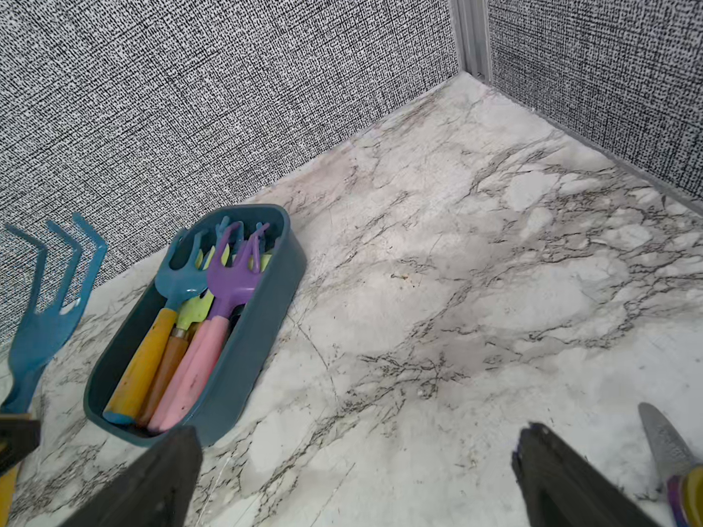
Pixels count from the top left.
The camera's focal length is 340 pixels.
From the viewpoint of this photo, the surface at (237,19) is 16.6 in away.
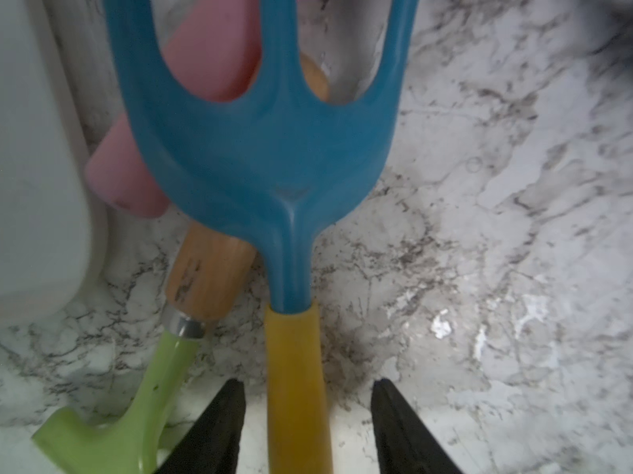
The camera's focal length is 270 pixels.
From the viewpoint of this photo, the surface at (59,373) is 4.3 in away.
